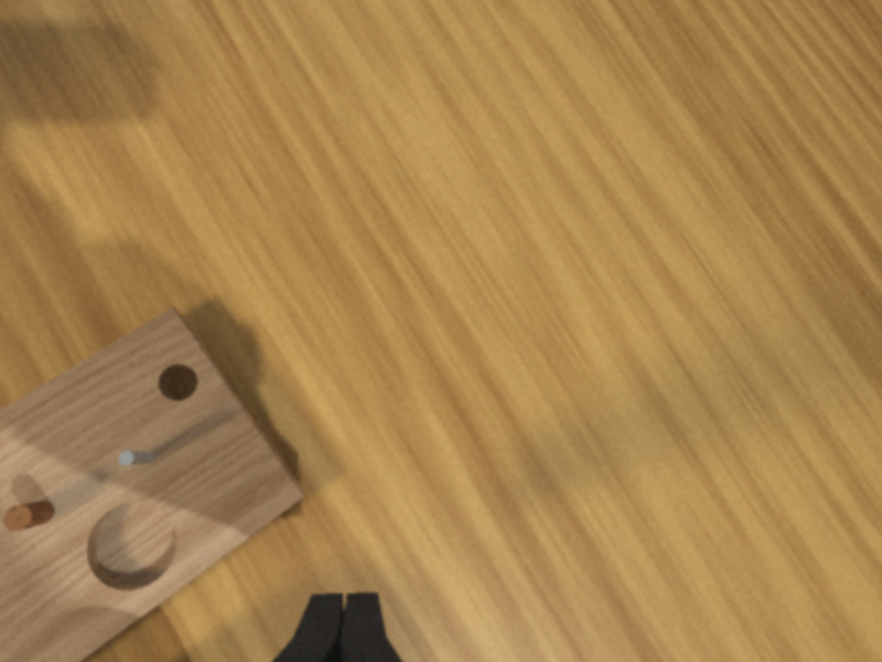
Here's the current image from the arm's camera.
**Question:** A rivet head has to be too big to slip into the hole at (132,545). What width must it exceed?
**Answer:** Roughly 1.2 inches

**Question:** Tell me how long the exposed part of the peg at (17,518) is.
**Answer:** Roughly 0.6 inches

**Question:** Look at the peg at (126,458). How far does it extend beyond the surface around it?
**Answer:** Roughly 0.9 inches

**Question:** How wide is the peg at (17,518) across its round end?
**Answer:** Roughly 0.3 inches

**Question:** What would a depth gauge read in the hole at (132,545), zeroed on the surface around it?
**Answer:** Roughly 0.3 inches

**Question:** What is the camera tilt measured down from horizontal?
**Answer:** Roughly 71 degrees

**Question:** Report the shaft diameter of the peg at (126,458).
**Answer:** Roughly 0.2 inches

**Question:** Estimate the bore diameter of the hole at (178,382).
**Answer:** Roughly 0.5 inches

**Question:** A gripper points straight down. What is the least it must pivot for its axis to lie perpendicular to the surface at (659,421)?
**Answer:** Roughly 0 degrees

